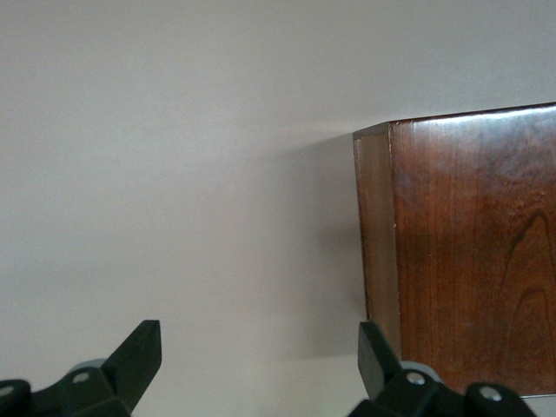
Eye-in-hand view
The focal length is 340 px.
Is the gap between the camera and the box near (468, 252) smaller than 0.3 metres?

no

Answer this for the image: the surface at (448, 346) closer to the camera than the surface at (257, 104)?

yes

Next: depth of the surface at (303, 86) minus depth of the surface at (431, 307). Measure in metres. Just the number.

0.166

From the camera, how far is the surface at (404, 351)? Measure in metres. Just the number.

0.408

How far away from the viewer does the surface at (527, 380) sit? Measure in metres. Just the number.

0.404

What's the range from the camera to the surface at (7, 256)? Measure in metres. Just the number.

0.626

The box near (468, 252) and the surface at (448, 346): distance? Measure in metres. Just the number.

0.118

